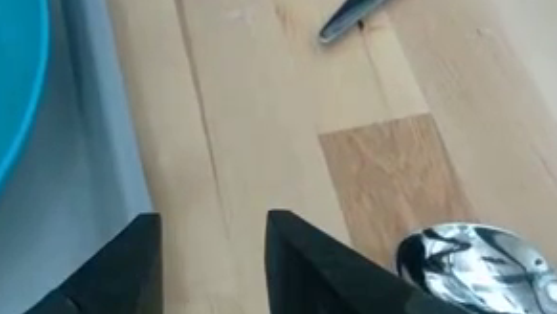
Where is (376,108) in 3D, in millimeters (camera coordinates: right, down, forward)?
(38, -20, 265)

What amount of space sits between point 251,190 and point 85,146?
70 mm

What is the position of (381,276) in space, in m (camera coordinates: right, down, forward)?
(0.013, 0.015, 0.084)

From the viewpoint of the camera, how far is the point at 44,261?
0.225m

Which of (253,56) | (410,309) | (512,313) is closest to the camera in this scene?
(410,309)

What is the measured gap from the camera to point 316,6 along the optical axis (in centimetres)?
28.9

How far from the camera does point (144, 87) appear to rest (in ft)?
0.869

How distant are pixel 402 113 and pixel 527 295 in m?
0.082

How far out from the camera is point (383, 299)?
77mm

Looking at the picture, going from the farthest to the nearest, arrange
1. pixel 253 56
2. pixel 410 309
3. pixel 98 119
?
pixel 253 56
pixel 98 119
pixel 410 309

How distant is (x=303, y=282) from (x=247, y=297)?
14.2cm

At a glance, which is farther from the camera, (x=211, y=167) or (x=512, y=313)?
(x=211, y=167)

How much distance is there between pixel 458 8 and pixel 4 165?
8.11 inches

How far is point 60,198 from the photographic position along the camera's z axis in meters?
0.237

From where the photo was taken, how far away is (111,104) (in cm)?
23.4

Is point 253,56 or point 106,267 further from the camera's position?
point 253,56

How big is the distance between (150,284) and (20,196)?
0.178m

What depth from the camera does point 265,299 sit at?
0.740 ft

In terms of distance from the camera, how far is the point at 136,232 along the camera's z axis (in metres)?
0.095

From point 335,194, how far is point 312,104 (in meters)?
0.041

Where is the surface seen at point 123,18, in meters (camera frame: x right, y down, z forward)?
(-0.073, -0.065, 0.282)

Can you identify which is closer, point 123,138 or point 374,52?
point 123,138

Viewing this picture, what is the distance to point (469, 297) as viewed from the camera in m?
0.213
